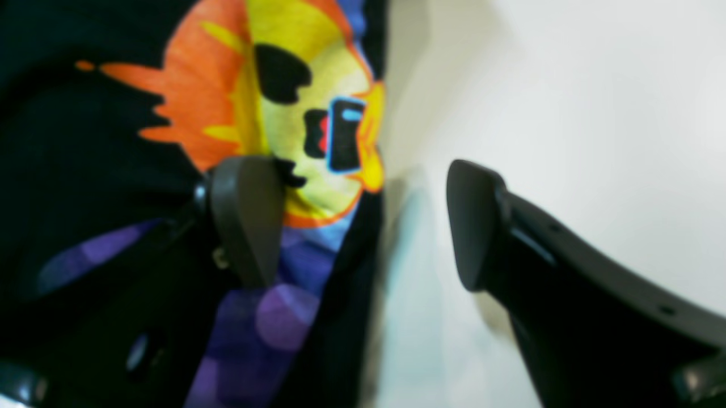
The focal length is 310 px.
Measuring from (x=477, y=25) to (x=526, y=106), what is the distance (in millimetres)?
36

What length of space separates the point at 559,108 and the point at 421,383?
0.388 feet

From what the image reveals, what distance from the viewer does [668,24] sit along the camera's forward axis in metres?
0.11

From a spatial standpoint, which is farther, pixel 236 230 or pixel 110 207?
pixel 110 207

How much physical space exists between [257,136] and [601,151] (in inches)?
4.96

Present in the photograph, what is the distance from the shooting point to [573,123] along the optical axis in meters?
0.12

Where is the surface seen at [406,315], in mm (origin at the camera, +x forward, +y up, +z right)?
(122, -43, 17)

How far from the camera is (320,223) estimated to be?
104mm

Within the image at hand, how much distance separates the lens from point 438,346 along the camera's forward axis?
121 mm

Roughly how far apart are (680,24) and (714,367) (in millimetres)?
134

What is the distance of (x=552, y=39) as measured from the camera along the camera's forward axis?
116 millimetres

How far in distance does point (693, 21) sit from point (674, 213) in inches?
2.85

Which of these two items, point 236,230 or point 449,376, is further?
point 449,376

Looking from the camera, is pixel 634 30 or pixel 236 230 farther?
pixel 634 30

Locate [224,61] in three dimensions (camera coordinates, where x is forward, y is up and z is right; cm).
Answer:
(10.5, 4.8, -4.7)

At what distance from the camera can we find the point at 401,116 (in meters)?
0.12

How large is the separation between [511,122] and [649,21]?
0.06 metres

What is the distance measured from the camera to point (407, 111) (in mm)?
119

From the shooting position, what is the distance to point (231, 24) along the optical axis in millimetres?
107

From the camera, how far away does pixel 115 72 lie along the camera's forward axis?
0.363 ft

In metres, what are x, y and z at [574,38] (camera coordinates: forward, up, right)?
(0.115, 0.062, 0.079)
